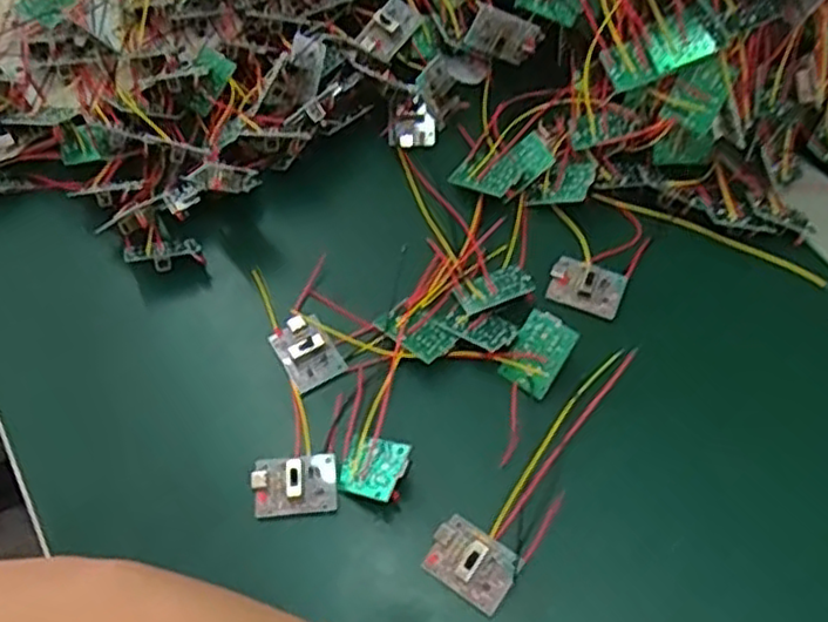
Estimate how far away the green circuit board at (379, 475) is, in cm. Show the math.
Endpoints: (343, 461), (403, 476)
Physical span ≈ 2.7 cm
Span in the image = sqrt((403 - 343)^2 + (476 - 461)^2) = 62 px
Focal length ≈ 800 px
Depth = focal length * physical span / span in the image = 800 * 2.7 / 62 = 34.8 cm
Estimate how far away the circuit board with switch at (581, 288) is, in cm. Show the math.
Endpoints: (549, 275), (622, 299)
Physical span ≈ 3.8 cm
Span in the image = sqrt((622 - 549)^2 + (299 - 275)^2) = 77 px
Depth = focal length * physical span / span in the image = 800 * 3.8 / 77 = 39.5 cm
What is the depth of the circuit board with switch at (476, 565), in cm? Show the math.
Endpoints: (433, 535), (511, 588)
Physical span ≈ 3.9 cm
Span in the image = sqrt((511 - 433)^2 + (588 - 535)^2) = 94 px
Depth = focal length * physical span / span in the image = 800 * 3.9 / 94 = 33.2 cm
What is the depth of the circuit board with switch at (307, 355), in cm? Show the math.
Endpoints: (288, 318), (326, 383)
Physical span ≈ 3.6 cm
Span in the image = sqrt((326 - 288)^2 + (383 - 318)^2) = 75 px
Depth = focal length * physical span / span in the image = 800 * 3.6 / 75 = 38.4 cm
